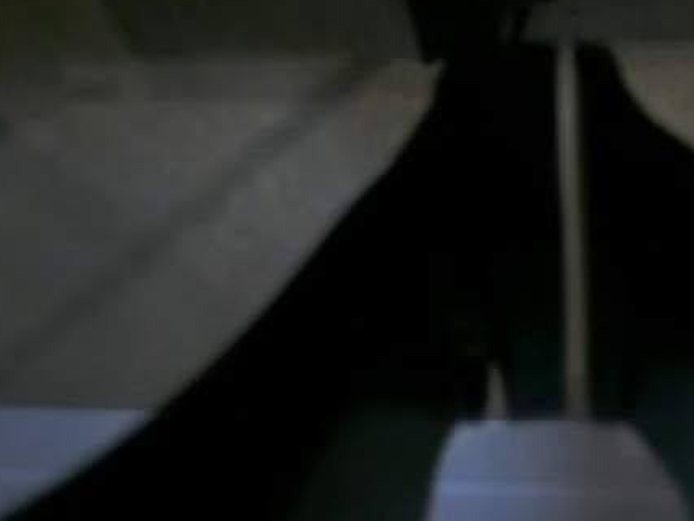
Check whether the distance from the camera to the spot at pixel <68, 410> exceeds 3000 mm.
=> no
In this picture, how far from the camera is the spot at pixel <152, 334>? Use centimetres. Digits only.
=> 113.1
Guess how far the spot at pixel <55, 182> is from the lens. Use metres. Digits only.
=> 0.941
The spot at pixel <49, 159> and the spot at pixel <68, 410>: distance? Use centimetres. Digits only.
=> 50.6
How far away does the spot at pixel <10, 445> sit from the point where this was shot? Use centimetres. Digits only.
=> 135.0
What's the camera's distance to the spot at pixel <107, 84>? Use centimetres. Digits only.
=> 82.0
